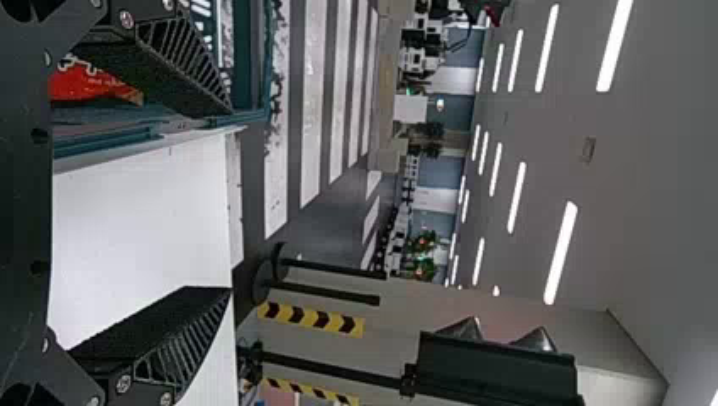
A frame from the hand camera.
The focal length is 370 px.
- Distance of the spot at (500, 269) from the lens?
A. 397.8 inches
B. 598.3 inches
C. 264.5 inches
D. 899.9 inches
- C
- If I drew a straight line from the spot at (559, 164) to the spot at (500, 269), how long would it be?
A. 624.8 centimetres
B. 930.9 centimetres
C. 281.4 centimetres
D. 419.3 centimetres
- C
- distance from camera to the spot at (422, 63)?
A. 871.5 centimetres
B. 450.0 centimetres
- A
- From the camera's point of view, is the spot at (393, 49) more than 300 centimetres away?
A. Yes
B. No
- A
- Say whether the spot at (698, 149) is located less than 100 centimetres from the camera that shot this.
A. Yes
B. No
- B
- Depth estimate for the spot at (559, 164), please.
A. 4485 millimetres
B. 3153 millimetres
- A
